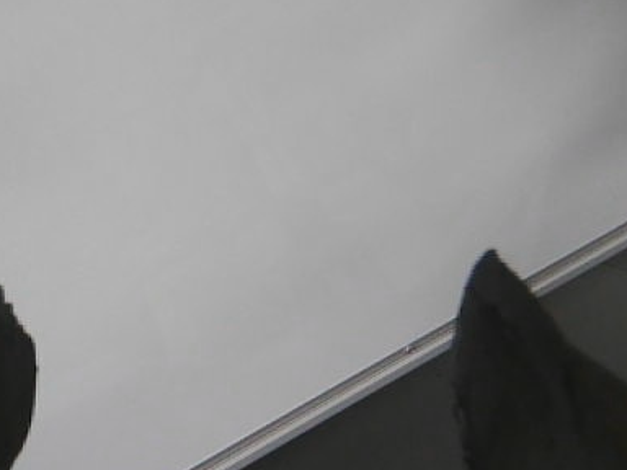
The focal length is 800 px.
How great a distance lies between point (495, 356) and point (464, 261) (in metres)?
0.40

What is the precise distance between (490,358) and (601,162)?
437mm

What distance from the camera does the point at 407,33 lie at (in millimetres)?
417

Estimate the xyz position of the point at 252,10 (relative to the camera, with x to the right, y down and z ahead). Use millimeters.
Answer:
(-29, -108, 379)

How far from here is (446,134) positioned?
17.84 inches

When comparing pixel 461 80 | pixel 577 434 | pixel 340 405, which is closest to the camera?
pixel 577 434

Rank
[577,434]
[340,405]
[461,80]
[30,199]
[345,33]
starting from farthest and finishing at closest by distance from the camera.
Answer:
[340,405] → [461,80] → [345,33] → [30,199] → [577,434]

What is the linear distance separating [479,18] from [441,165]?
0.08 meters

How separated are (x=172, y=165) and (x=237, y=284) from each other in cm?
8.0

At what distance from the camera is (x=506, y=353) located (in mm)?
102

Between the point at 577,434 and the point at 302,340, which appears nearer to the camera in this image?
the point at 577,434

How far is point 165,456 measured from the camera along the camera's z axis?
18.31 inches

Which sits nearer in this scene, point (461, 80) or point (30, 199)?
point (30, 199)

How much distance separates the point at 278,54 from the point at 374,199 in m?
0.10

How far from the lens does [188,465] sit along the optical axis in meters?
0.47

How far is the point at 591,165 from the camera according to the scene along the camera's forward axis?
0.51 m

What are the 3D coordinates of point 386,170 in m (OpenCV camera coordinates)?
(0.040, -0.036, 0.447)

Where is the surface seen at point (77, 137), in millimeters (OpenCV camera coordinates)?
(-111, -46, 368)

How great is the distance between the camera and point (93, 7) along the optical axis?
0.35 meters

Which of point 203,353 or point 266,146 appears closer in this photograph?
point 266,146

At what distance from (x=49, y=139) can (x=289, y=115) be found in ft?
0.40

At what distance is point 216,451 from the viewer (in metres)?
0.48

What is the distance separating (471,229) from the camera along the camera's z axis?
490mm
